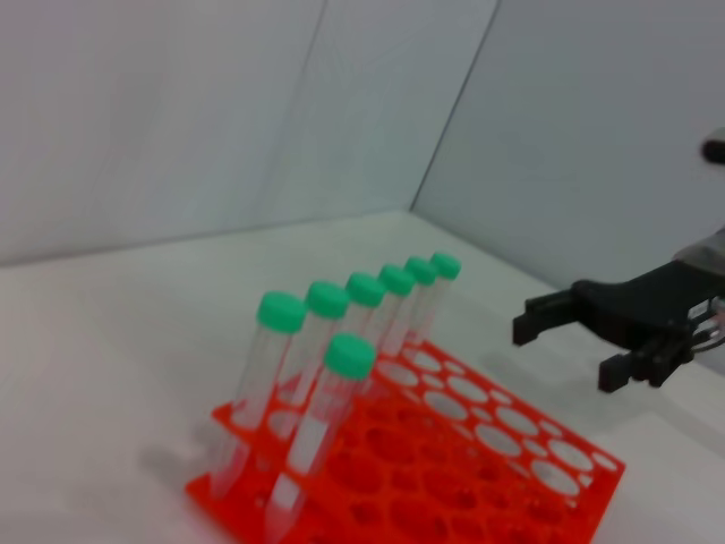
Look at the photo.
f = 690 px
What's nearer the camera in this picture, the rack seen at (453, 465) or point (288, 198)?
rack seen at (453, 465)
